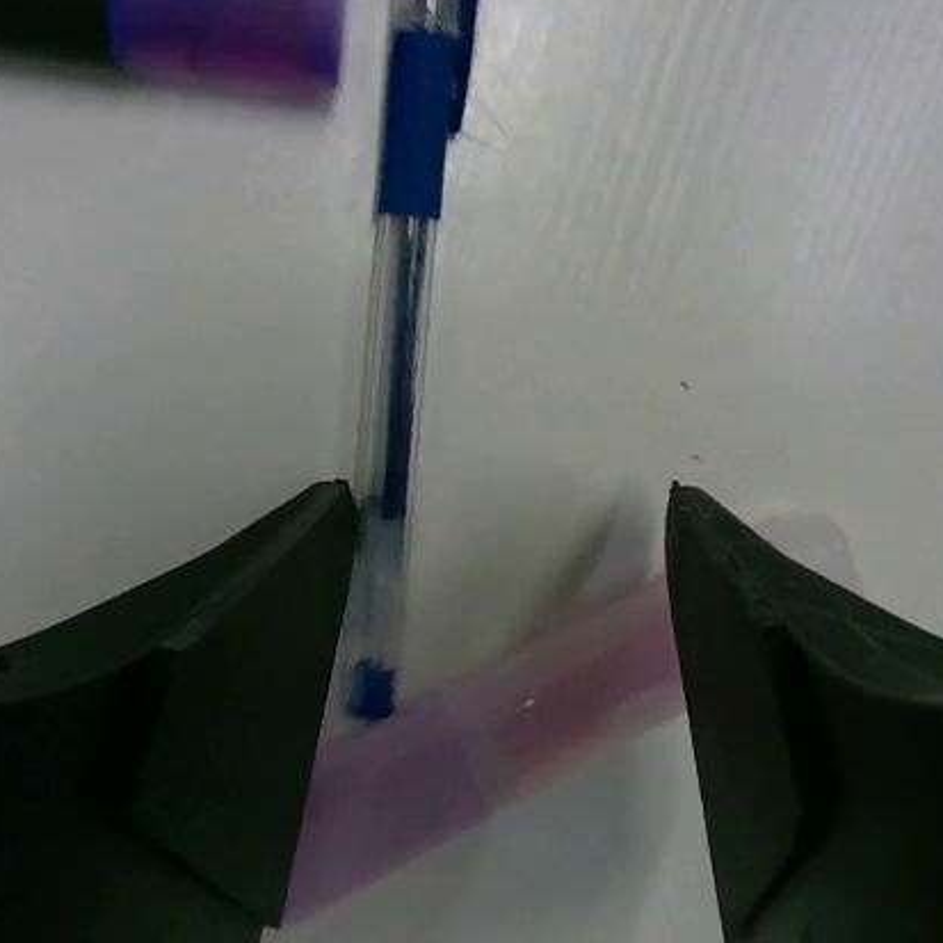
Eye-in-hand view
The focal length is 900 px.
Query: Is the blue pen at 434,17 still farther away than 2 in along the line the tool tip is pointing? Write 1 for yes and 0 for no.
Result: 1
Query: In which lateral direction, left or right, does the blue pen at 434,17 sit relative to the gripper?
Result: Left
